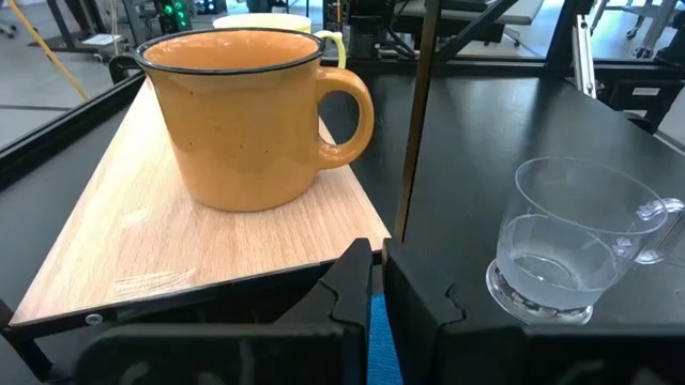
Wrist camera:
Q: how far are the fingertips from the orange mug @ (252,118)?
Options: 12.1 centimeters | 21.0 centimeters
Answer: 12.1 centimeters
